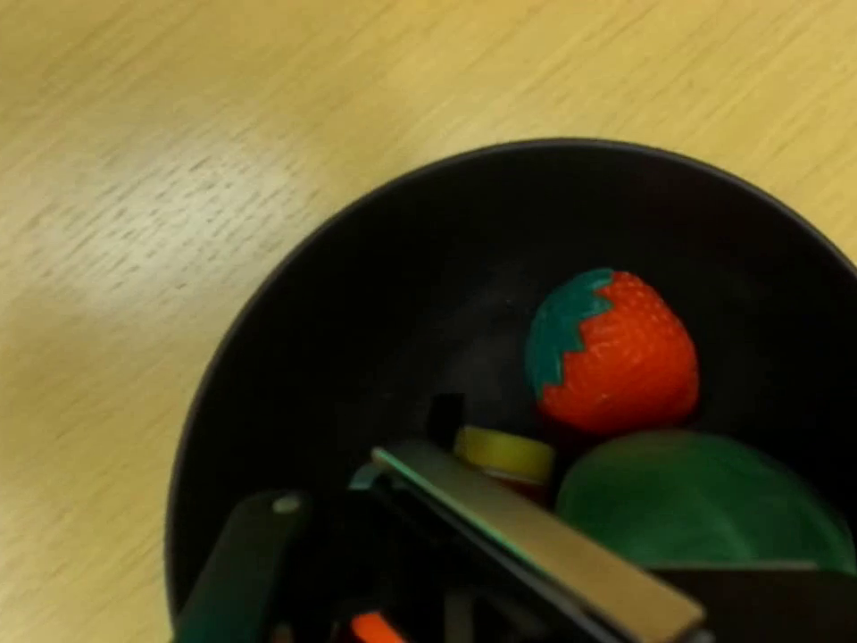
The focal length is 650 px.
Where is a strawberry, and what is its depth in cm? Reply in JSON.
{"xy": [622, 357], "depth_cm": 17.3}
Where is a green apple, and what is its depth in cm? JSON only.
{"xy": [703, 496], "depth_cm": 14.3}
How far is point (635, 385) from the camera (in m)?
0.175
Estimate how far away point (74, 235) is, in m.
0.197
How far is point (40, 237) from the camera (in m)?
0.196
